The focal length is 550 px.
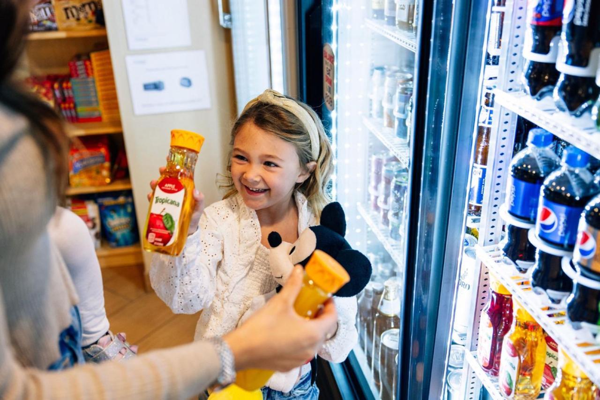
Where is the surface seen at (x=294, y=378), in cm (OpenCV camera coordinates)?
(-2, 52, 160)

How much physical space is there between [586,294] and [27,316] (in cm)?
93

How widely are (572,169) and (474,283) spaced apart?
48cm

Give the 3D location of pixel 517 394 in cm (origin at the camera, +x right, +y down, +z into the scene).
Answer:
(51, 46, 128)

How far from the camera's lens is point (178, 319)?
9.46ft

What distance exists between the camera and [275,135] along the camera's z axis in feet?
4.96

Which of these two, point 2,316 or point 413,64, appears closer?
point 2,316

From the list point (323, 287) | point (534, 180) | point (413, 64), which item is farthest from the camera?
point (413, 64)

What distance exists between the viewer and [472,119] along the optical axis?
3.85 feet

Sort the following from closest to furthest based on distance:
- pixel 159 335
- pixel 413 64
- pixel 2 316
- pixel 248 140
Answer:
pixel 2 316 → pixel 248 140 → pixel 413 64 → pixel 159 335

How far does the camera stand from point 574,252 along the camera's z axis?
1.02 metres

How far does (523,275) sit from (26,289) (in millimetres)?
987

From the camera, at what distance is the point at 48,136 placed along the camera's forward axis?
692 millimetres

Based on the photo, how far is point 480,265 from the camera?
1.39 meters

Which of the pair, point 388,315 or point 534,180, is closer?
point 534,180

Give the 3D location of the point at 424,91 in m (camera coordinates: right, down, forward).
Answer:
(0.27, -0.24, 1.20)

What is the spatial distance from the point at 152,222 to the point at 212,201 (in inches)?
74.9

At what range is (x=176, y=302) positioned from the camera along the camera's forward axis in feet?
4.75

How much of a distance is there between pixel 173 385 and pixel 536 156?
2.78ft

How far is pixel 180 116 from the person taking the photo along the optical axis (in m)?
2.88

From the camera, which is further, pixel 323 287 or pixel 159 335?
pixel 159 335

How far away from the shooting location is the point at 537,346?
1288mm

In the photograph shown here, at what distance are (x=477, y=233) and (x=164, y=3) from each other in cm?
189
